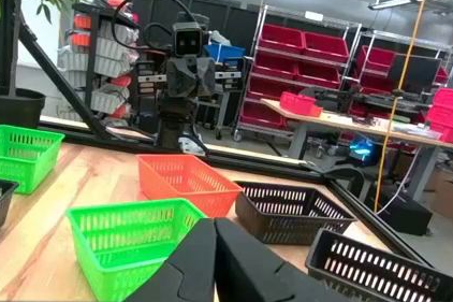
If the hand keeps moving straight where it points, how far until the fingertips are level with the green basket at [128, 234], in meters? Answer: About 0.255 meters.
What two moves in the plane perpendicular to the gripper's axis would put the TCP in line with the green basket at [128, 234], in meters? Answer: Left 0.069 meters, down 0.153 meters.
